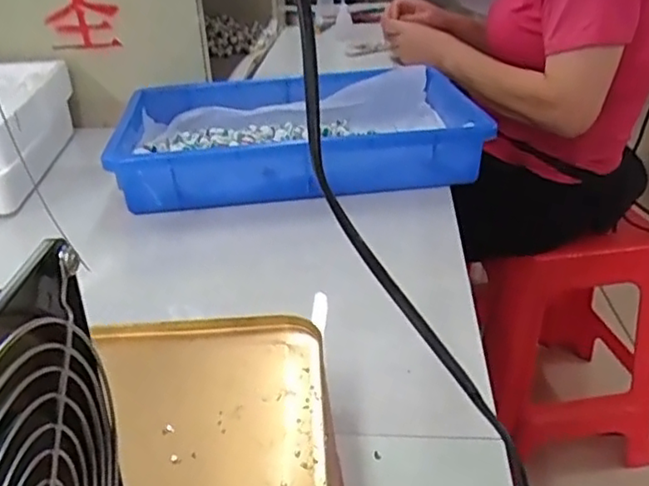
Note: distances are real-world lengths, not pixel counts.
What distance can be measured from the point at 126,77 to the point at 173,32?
9.1 centimetres

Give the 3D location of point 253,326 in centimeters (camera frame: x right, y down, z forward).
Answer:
(-3.7, 4.4, 34.0)

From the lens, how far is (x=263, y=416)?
0.936 ft

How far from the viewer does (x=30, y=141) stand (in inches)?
25.98

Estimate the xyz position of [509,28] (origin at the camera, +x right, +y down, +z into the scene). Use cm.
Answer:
(26.7, -31.0, 93.7)

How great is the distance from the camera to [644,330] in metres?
1.210

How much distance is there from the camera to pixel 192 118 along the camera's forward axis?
783 millimetres

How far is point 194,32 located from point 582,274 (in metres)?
0.751

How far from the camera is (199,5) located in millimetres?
768

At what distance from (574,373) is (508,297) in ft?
1.433

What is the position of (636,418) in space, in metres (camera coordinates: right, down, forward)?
(0.583, 0.328, 1.213)

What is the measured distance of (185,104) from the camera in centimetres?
78.0

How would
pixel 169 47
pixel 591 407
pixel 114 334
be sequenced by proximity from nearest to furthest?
1. pixel 114 334
2. pixel 169 47
3. pixel 591 407

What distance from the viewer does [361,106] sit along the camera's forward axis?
784 mm

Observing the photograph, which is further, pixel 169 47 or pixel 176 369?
pixel 169 47

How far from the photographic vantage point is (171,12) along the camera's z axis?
2.460 ft

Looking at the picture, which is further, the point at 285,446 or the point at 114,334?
the point at 114,334

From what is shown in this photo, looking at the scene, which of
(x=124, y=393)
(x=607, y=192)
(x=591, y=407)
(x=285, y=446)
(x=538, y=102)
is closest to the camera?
(x=285, y=446)

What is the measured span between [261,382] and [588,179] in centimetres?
84.7

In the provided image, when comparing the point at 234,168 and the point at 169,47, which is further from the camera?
the point at 169,47

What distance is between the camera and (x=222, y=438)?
0.278 meters

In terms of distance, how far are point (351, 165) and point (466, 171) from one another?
0.363 feet

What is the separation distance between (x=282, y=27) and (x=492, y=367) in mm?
785
